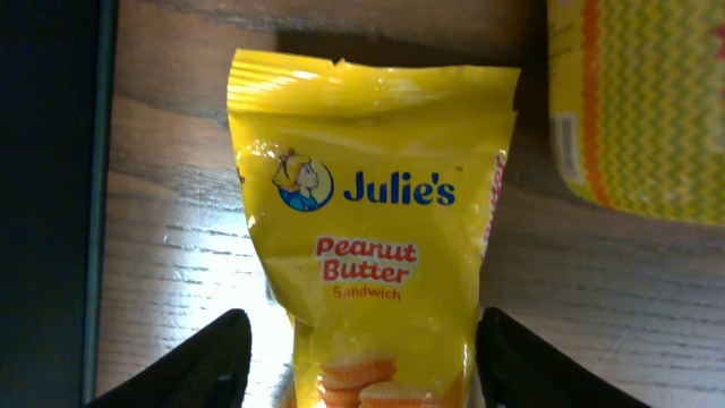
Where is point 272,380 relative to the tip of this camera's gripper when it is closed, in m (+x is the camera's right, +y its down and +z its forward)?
(-0.027, 0.021, 0.019)

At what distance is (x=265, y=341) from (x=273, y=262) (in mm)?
43

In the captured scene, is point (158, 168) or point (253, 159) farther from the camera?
point (158, 168)

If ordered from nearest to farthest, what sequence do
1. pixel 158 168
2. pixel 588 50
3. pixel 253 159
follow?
pixel 588 50
pixel 253 159
pixel 158 168

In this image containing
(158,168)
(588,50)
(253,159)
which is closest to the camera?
(588,50)

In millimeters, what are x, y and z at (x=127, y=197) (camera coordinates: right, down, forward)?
(-65, -1, 103)

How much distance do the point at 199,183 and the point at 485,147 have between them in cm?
7.4

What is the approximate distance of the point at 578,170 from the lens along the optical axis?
2.57 inches

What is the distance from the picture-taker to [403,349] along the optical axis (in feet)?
0.264

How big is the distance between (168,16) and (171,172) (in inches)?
1.56

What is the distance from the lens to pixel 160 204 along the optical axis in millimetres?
103

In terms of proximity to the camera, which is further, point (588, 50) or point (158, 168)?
point (158, 168)

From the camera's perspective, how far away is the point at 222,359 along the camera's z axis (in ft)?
0.266

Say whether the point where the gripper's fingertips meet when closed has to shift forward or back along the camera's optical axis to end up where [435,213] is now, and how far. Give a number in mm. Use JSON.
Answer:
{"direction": "back", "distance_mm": 17}

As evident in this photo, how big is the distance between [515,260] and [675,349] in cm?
5.5

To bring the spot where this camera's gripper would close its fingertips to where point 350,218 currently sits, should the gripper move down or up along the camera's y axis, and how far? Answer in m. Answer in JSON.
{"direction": "up", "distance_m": 0.032}

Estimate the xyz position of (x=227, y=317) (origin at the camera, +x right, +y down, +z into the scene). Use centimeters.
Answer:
(-3.1, 2.7, 8.6)

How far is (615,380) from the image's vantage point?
0.356 feet

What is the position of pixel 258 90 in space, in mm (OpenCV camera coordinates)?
(-21, -24, 78)

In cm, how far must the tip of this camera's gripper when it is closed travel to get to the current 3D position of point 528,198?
5.8

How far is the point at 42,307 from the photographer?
0.297 ft

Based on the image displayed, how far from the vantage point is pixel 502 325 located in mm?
82

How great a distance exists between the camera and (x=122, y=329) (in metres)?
0.113

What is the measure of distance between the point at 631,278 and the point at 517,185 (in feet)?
0.138

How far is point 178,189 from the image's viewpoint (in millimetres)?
102

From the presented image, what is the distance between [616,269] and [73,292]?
15.0 cm
